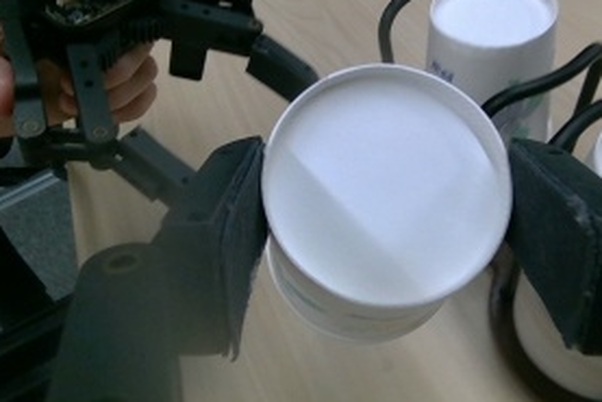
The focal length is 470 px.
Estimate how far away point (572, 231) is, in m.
0.074
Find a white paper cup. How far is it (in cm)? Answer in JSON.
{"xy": [387, 183], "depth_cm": 9.0}
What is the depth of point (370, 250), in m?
0.085
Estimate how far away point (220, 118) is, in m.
0.387
